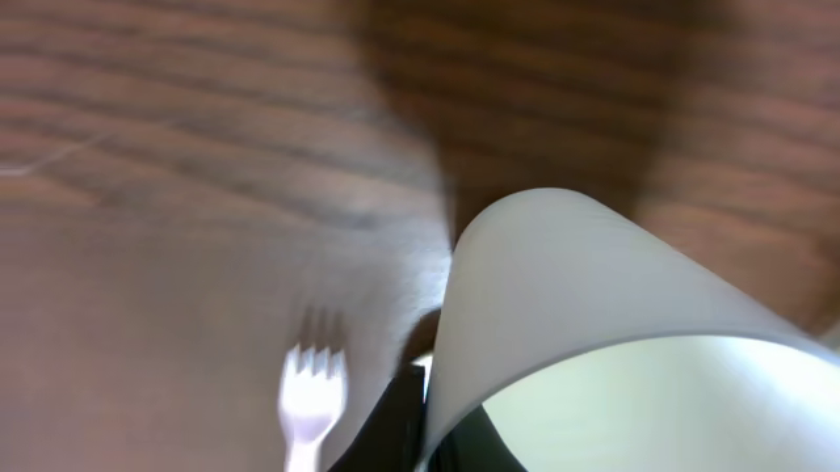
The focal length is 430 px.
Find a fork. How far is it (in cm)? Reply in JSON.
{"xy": [313, 379], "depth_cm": 17.5}
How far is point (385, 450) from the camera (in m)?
0.061
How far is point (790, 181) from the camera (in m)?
0.130
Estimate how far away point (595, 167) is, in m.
0.131
